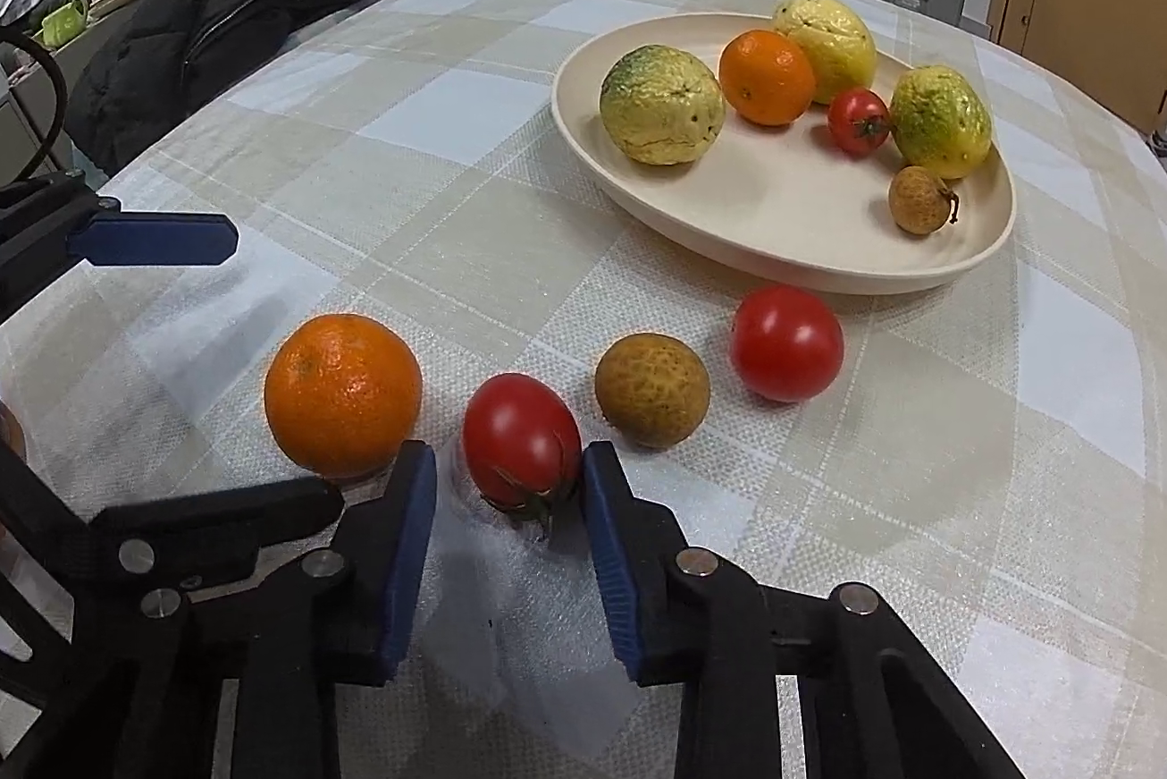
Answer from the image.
On a slide of this picture viewed from its printed side, which way from the round red tomato near 521,432 is the dark jacket near 218,12, left or right?
left
If the photo is revealed on screen with an upward wipe, which of the round red tomato near 521,432 or the dark jacket near 218,12 shows up first?
the round red tomato
Which way should the round cream plate near 779,206 slide to get closer to the centre of the photo, left or right?
left
Suppose the image is mirrored so that its top and bottom trade places. Is the dark jacket near 218,12 then on the right or left side?
left
To make 'the round red tomato near 521,432 is ___ the camera than the dark jacket near 218,12' true, which would you put in the blank, farther from or closer to?
closer to
Ignoring the half of the frame that the part of the round cream plate near 779,206 is missing from, which half remains to look at, right or left?
right
